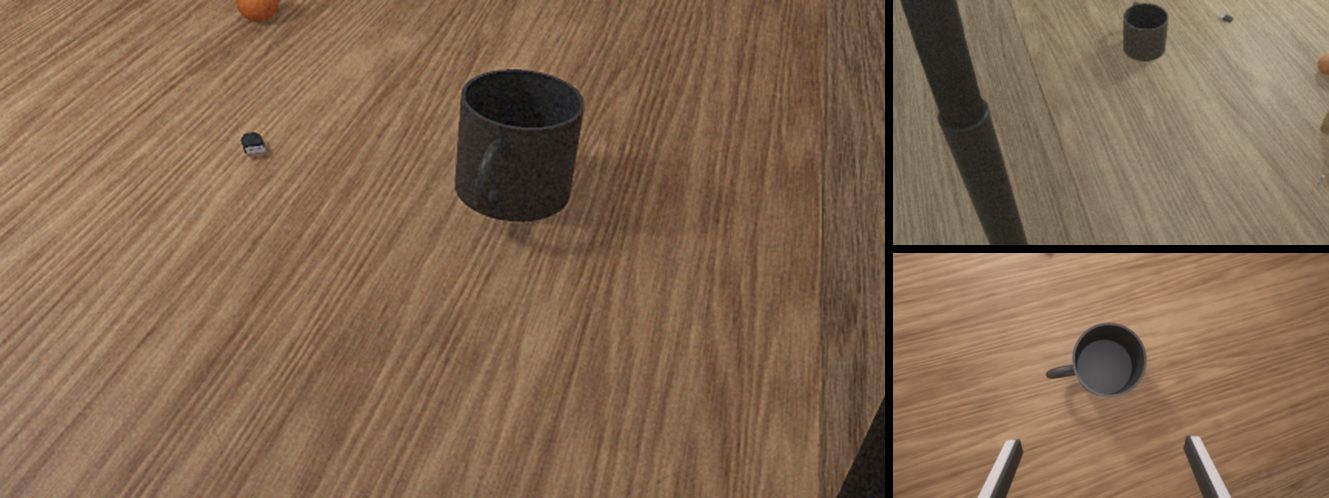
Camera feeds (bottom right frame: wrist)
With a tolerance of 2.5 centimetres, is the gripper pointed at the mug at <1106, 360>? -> no
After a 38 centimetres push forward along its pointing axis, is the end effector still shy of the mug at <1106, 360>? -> no
